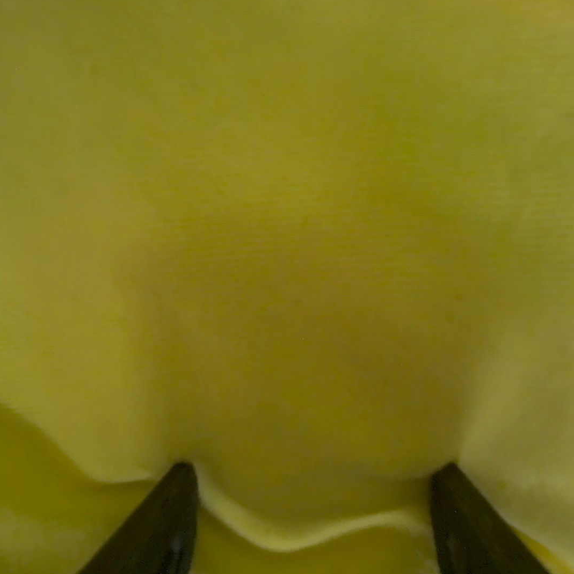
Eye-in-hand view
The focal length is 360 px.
| up-down alignment to the cloth at [303, 238], tool frame (millimetres) | up: 60 |
| the cloth at [303, 238] approach depth from fingertips (millimetres) | 13 |
